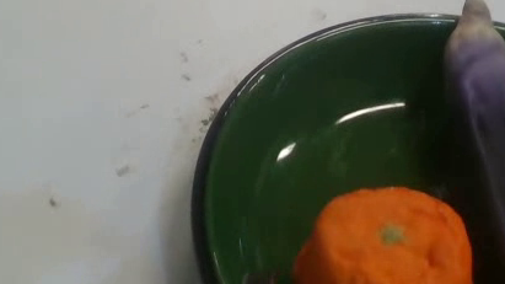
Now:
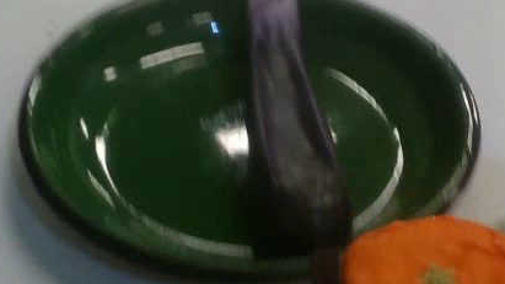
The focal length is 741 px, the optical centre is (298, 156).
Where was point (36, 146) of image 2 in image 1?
[224, 280]
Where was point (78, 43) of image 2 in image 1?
[245, 110]
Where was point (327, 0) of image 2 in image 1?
out of view
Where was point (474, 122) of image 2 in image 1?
out of view
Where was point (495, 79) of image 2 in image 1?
out of view
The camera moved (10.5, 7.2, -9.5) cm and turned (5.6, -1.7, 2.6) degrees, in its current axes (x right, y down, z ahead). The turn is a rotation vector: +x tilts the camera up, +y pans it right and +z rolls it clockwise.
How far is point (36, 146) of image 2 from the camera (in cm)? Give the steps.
In image 1: (224, 280)
Lens distortion: small
Corrected for the turn = (224, 280) rotated by (-5.6, 1.7, -2.6) degrees = (252, 358)
Parallax in x = 252 - 36 = 216 px
Pixels from centre = 252 - 298 = -46 px
Depth = (focal length × move right - pixels from centre × move ahead) / parallax = (741 × 10.5 - (-46) × (-9.5)) / 216 = (7780.5 - 437) / 216 = 7343.5 / 216 = 34.0 cm
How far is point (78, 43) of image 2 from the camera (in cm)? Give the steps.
In image 1: (245, 110)
Lens distortion: small
Corrected for the turn = (245, 110) rotated by (-5.6, 1.7, -2.6) degrees = (267, 184)
Parallax in x = 267 - 78 = 189 px
Pixels from centre = 267 - 298 = -31 px
Depth = (focal length × move right - pixels from centre × move ahead) / parallax = (741 × 10.5 - (-31) × (-9.5)) / 189 = (7780.5 - 294.5) / 189 = 7486 / 189 = 39.6 cm
